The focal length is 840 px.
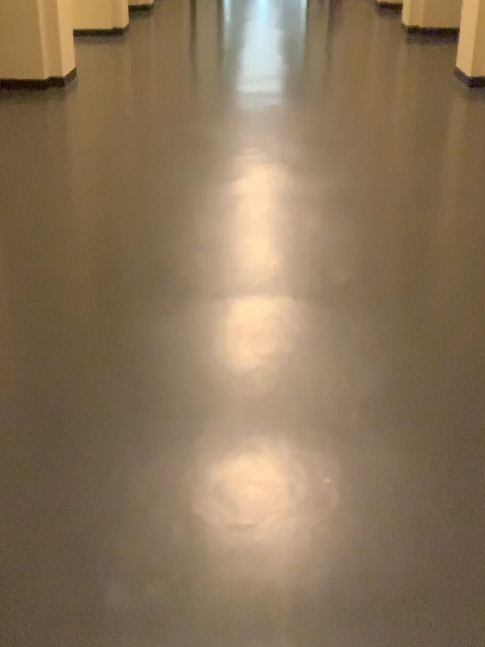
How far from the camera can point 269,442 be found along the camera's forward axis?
2459 mm

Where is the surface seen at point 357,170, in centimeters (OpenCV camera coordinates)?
(66, -88, 481)

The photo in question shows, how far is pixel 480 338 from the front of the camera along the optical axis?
3026 millimetres

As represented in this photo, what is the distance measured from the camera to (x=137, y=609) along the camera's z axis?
6.19ft

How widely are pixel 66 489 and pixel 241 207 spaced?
2.32 m

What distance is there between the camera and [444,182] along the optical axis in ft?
15.1

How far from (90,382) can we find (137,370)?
6.6 inches

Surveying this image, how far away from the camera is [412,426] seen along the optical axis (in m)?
2.53

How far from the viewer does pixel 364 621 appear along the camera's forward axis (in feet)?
6.14

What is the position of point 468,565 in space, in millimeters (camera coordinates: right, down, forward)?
(523, 559, 2028)

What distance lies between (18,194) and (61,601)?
2.97 metres

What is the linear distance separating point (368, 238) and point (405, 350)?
1.06 metres

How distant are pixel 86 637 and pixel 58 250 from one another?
2.23 m

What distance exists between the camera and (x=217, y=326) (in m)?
3.10

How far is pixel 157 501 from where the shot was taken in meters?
2.21

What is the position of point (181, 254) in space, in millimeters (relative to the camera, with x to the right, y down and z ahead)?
(-270, -305, 3712)

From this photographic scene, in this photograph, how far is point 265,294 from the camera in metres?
3.35
